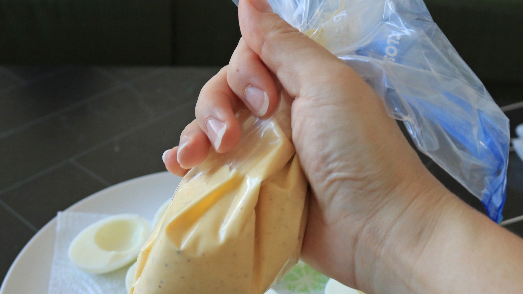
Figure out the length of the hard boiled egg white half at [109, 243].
5.3 cm
